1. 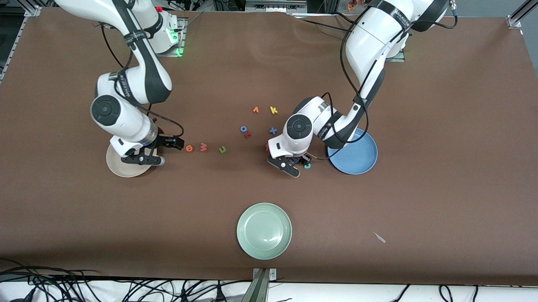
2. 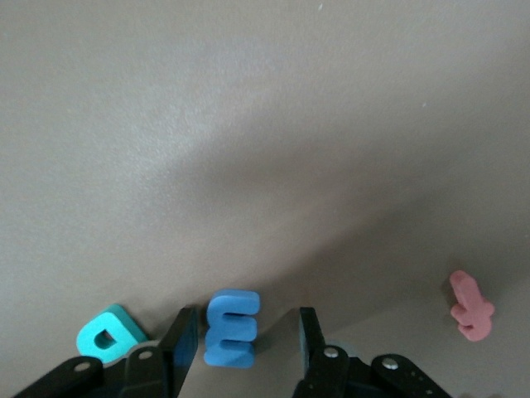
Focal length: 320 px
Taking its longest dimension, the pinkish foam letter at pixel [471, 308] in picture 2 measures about 0.03 metres.
